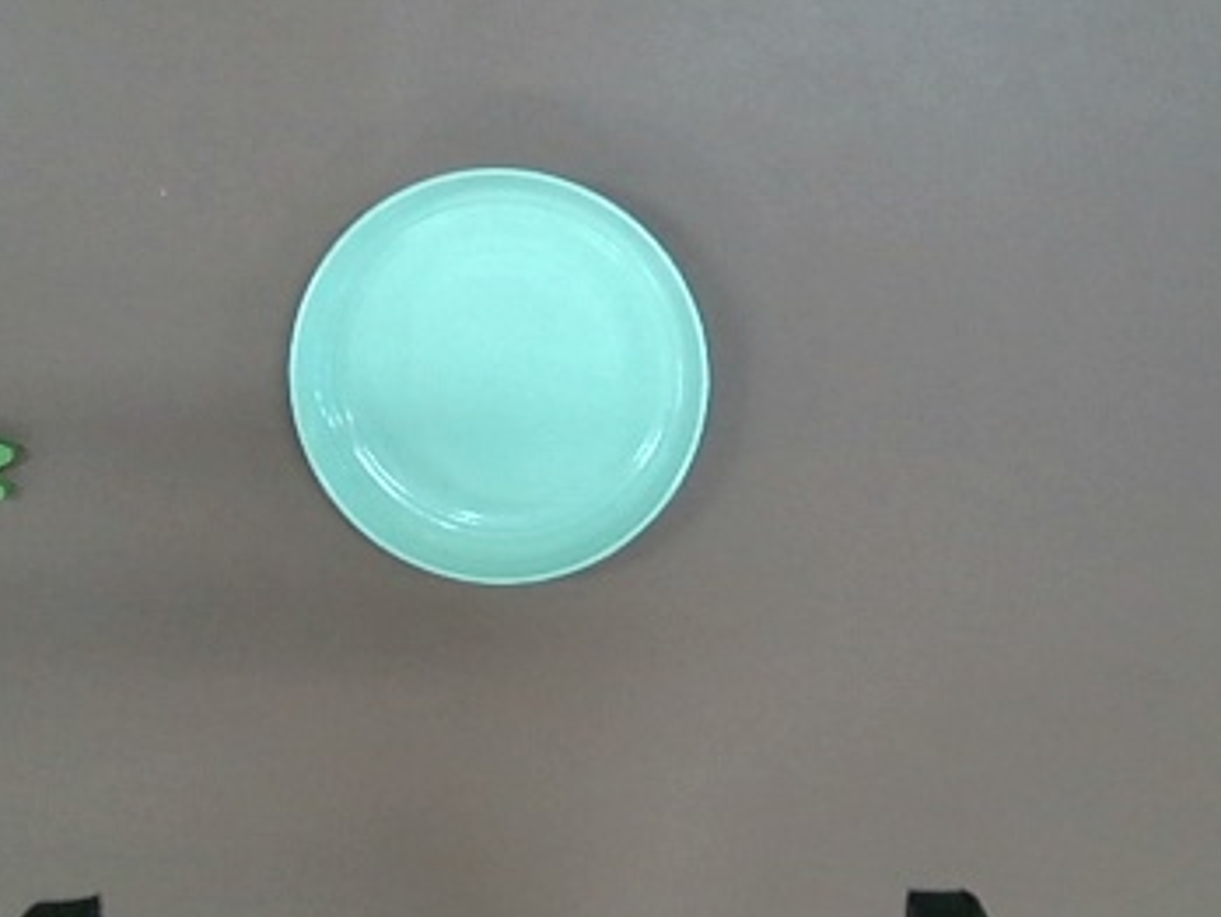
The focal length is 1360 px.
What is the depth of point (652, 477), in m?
0.654
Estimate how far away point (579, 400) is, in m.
0.660
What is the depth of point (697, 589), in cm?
68.1
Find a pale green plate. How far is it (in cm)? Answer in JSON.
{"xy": [498, 341], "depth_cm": 65.7}
